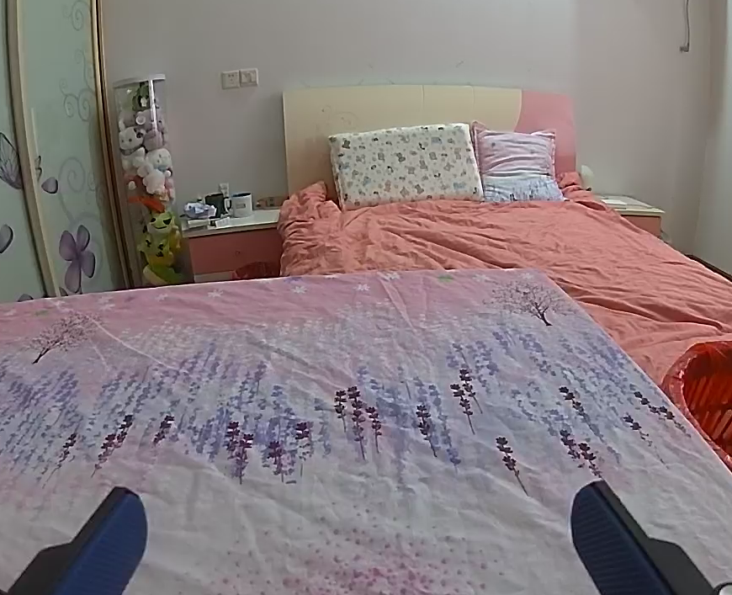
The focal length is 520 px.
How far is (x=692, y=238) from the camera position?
289.5 cm

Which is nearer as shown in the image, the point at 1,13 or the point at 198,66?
the point at 1,13

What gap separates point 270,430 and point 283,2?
2340 millimetres

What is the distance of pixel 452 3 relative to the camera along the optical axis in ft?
7.36

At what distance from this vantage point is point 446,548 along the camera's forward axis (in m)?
0.26

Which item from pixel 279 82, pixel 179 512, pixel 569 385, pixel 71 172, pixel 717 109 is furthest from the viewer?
pixel 717 109

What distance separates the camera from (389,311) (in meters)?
0.56

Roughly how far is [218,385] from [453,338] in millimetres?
225

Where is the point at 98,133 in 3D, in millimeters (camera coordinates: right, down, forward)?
(-1229, -789, 2092)

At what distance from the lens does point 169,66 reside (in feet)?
7.05

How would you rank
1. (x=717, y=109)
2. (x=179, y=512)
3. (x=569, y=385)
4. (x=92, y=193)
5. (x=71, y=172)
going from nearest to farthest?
(x=179, y=512), (x=569, y=385), (x=71, y=172), (x=92, y=193), (x=717, y=109)

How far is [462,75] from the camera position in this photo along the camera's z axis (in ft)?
7.80

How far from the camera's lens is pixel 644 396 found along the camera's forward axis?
0.39 meters

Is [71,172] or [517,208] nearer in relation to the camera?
[71,172]

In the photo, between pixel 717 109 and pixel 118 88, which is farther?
pixel 717 109

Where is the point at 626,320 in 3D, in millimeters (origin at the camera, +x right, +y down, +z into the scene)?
(624, 42, 1132)

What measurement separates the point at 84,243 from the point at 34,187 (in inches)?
18.82

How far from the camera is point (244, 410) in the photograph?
0.39 metres

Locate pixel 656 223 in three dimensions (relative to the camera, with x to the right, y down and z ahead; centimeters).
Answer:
(151.3, -42.0, 239.2)

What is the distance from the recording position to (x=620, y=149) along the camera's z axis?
8.628 ft

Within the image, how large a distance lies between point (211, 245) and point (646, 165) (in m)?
2.44

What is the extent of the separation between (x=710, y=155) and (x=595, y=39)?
41.89 inches

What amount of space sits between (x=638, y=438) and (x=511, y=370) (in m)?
0.13
